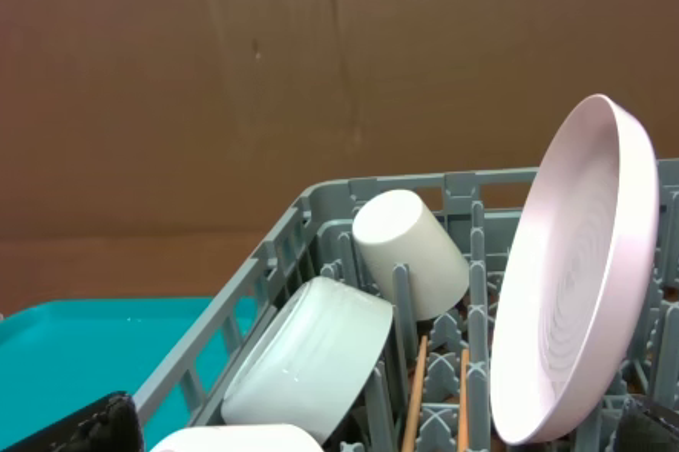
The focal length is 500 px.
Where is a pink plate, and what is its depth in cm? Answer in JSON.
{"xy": [580, 268], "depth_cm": 27.6}
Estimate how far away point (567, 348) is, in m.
0.262
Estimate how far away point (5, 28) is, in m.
0.635
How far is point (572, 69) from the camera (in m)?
0.534
